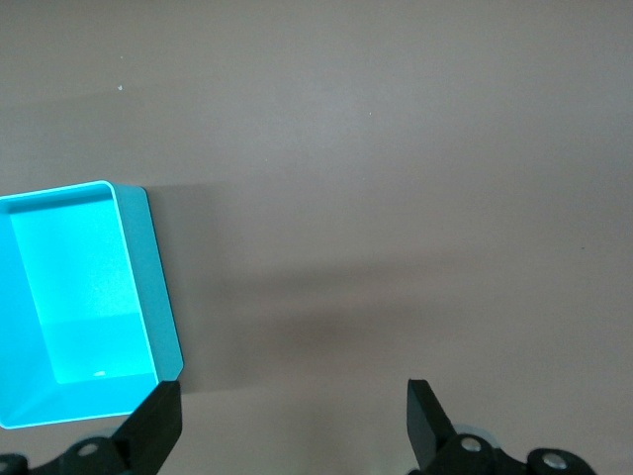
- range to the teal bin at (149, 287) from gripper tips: 0.443 metres.
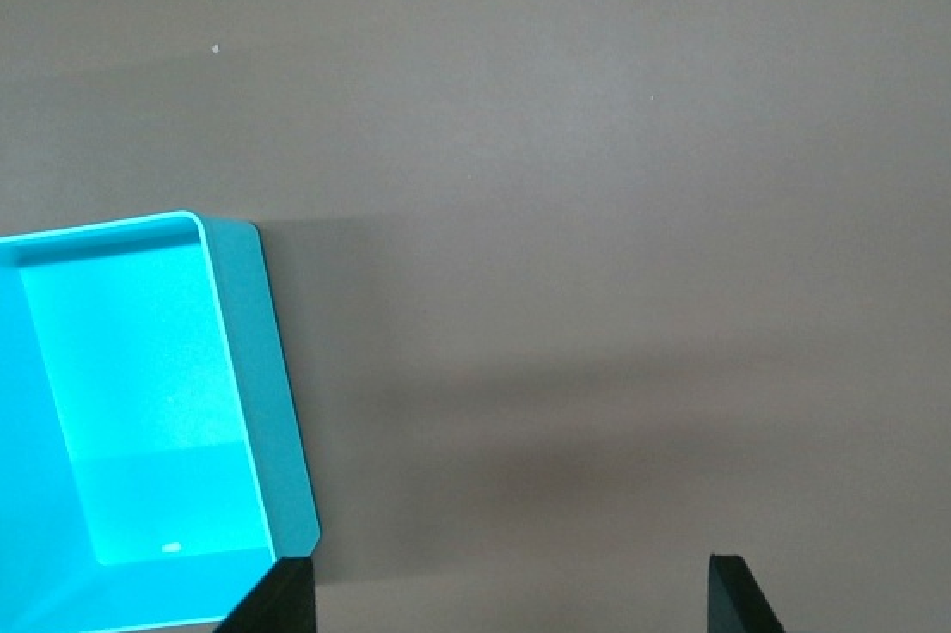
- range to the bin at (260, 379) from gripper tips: 0.438 metres.
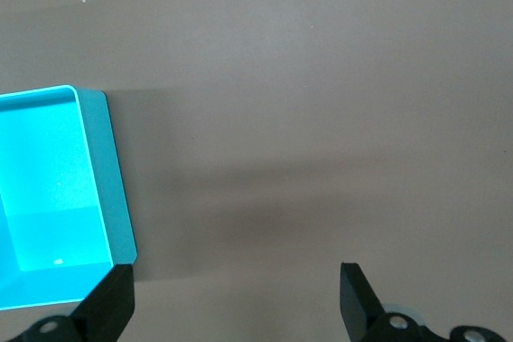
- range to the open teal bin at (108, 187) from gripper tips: 0.440 metres.
